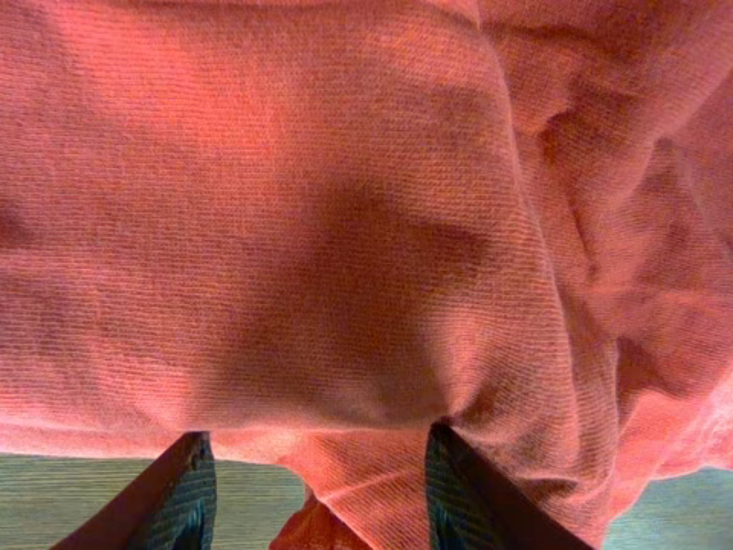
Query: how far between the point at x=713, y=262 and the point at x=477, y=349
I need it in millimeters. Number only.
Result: 76
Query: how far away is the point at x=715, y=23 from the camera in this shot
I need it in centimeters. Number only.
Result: 8.8
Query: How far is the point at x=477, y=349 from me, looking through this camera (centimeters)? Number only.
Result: 8.5
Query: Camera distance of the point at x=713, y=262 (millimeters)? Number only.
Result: 124
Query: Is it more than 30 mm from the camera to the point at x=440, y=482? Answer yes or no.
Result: Yes
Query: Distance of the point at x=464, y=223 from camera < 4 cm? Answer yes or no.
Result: No
